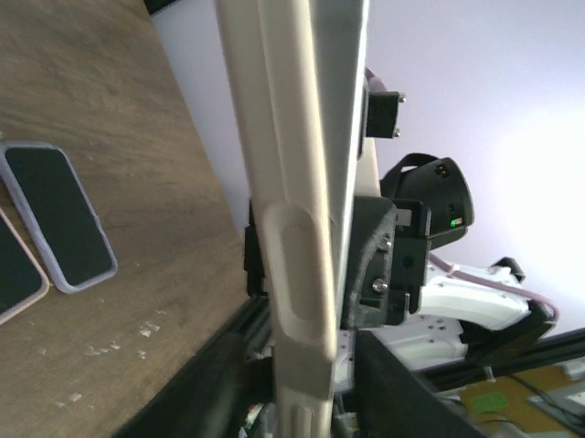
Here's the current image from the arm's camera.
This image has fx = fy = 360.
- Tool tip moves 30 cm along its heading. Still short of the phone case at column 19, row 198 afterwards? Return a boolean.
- false
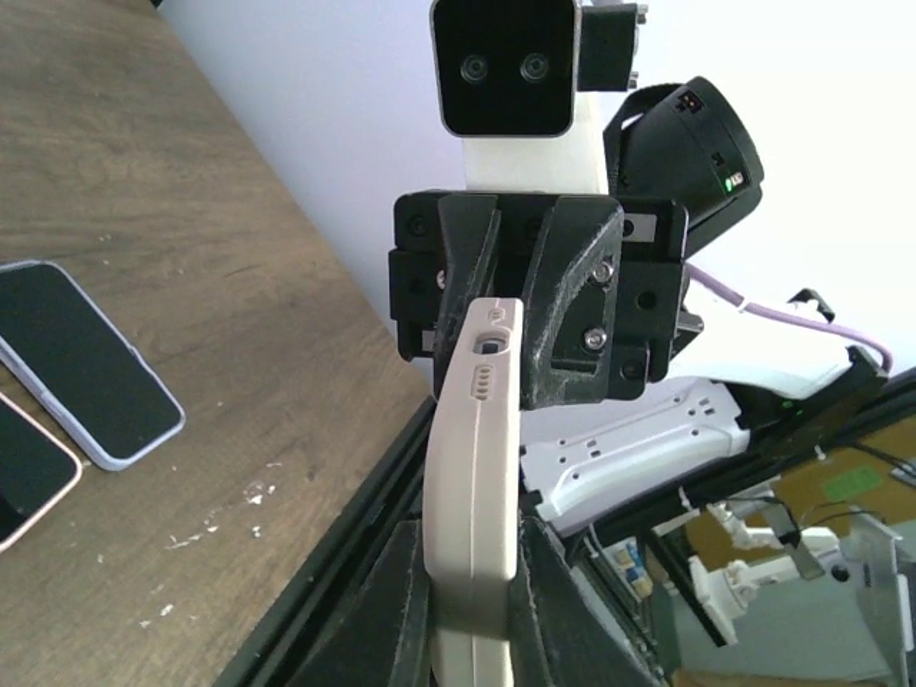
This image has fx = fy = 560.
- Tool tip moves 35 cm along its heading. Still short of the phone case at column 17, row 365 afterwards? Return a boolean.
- false
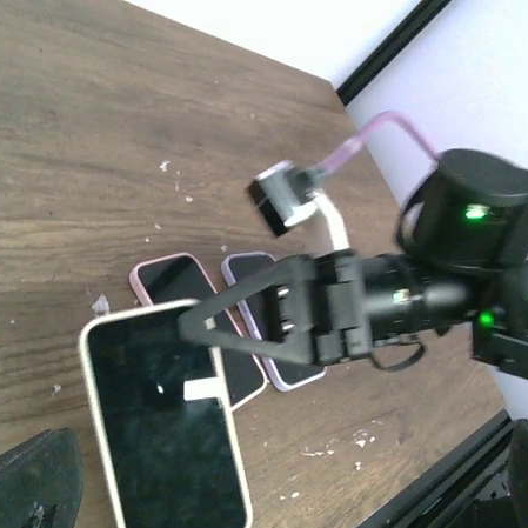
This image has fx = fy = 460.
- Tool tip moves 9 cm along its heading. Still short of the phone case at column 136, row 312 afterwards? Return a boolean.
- true
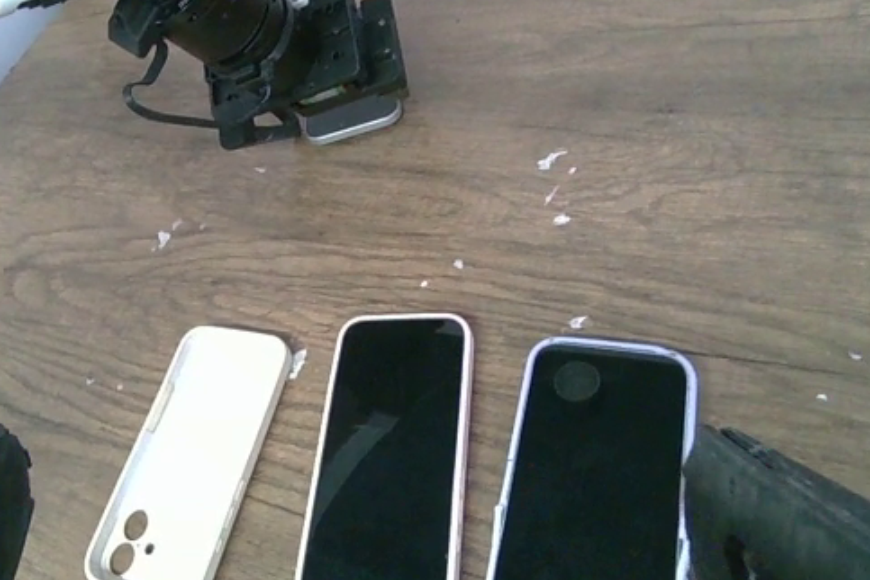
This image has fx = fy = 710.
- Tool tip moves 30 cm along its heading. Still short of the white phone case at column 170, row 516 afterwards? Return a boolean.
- false
